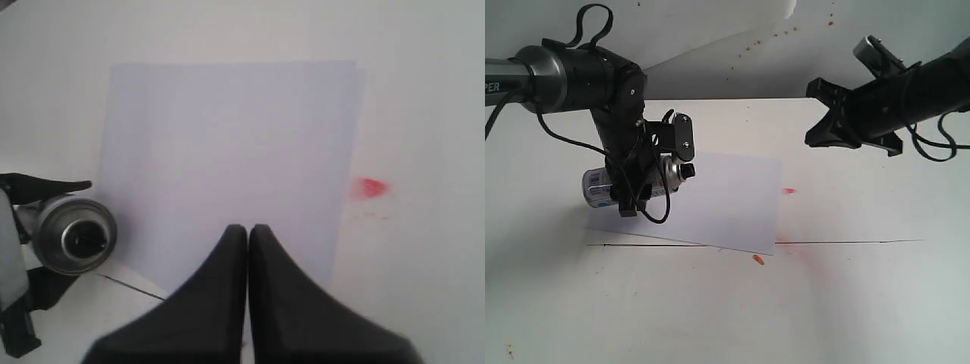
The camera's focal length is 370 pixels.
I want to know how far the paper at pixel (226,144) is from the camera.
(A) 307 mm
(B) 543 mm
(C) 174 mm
A

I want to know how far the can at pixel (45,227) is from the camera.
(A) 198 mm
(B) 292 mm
B

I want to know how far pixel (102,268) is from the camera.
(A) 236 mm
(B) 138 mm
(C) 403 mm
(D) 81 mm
C

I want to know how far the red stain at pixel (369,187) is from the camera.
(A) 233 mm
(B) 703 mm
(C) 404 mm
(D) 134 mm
A

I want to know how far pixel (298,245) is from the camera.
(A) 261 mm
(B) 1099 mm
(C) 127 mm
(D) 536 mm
A

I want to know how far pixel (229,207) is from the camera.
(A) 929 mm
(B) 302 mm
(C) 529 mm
B

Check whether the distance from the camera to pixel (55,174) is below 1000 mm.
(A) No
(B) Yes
B

